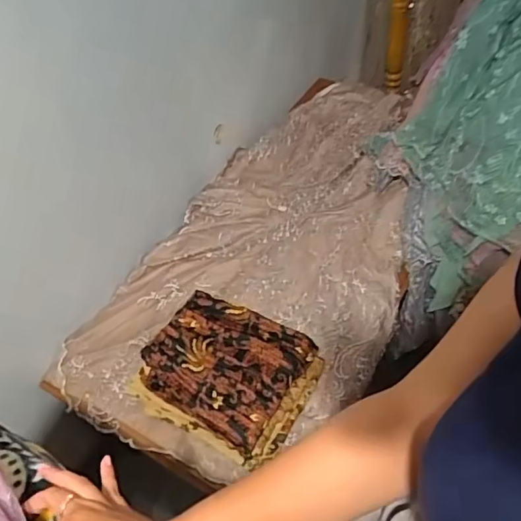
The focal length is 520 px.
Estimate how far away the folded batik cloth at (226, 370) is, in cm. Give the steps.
Edges: (153, 337), (297, 418)
True size ~ 29.1 cm
Size in pixels = sqrt((297 - 153)**2 + (418 - 337)**2) = 165 px
Depth = focal length * true size / size in pixels = 520 * 29.1 / 165 = 91.7 cm
